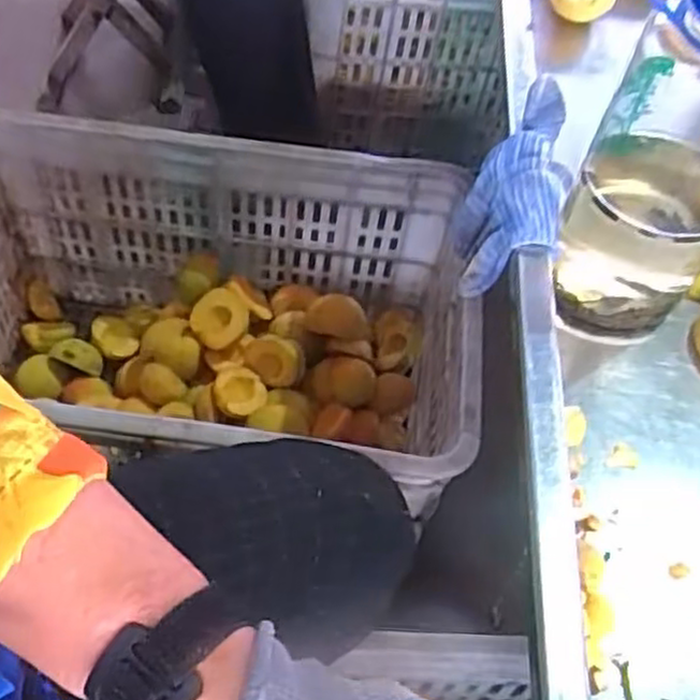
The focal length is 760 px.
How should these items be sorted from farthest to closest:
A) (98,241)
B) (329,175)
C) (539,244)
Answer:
(98,241) > (329,175) > (539,244)

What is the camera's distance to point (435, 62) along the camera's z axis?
3.590 feet

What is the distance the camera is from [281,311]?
90.0 centimetres

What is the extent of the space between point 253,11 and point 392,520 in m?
0.857

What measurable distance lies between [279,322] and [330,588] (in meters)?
0.497

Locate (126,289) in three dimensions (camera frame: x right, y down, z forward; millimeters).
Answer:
(-288, -76, 973)

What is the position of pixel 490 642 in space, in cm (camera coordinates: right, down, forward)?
(9.5, 20.0, 51.0)

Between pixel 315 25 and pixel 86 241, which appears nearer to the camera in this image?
pixel 86 241

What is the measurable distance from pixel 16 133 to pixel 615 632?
0.731 meters

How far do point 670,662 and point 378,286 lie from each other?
631 millimetres

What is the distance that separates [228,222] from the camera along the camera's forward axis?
86.4cm

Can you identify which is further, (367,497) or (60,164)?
(60,164)

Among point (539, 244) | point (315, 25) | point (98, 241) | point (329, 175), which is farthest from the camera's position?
point (315, 25)

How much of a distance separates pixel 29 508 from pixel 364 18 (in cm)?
93.0

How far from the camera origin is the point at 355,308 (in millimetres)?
842

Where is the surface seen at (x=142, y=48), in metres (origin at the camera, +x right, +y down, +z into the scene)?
(-0.328, -0.462, 1.240)

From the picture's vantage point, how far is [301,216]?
33.29 inches

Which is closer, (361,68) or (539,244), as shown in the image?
(539,244)

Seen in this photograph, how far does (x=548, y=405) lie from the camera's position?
16.37 inches

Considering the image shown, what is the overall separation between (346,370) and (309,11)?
0.507m

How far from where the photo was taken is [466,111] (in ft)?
3.776

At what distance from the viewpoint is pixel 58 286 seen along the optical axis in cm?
97.1

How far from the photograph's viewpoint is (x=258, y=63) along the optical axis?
3.776 feet
